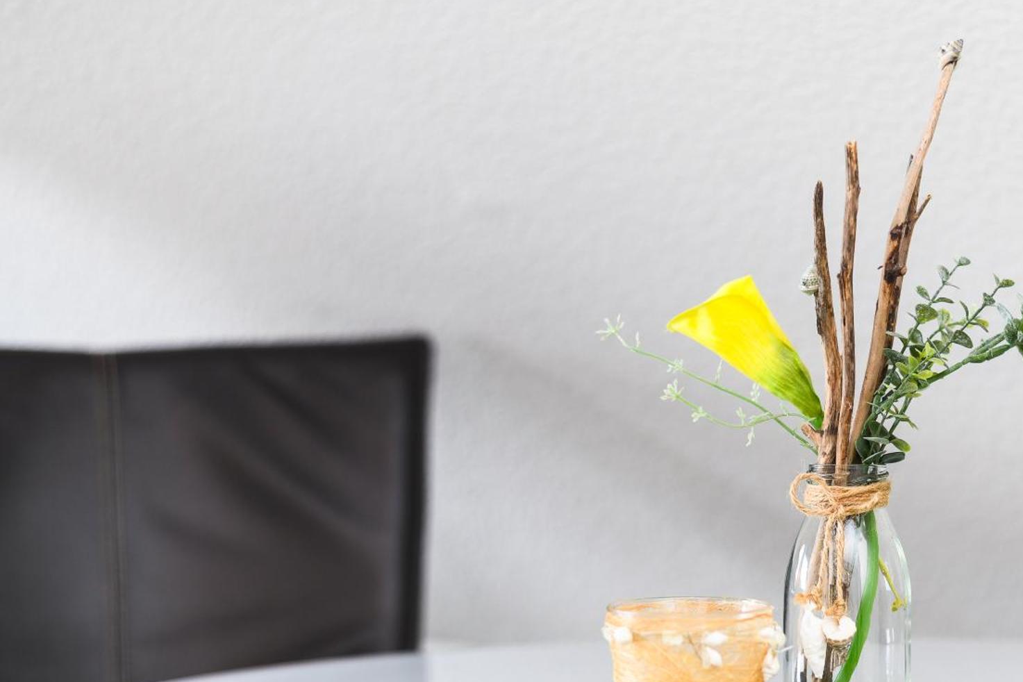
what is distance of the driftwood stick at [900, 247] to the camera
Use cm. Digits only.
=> 107.9
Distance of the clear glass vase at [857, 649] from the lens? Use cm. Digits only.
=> 105.7
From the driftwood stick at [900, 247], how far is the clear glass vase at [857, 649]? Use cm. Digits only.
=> 19.9
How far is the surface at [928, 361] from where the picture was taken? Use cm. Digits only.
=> 105.1
